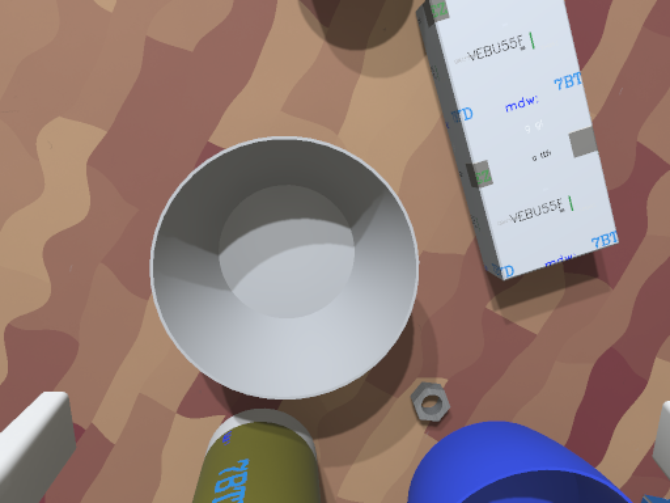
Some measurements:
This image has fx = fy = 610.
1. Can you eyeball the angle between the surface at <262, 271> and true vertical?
90 deg
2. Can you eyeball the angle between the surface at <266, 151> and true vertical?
22 deg
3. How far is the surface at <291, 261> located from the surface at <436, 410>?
10.3 centimeters
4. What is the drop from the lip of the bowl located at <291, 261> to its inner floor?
4.4 centimeters
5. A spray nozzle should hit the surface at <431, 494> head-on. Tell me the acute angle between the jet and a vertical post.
84 deg
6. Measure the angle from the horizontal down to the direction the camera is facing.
80 deg
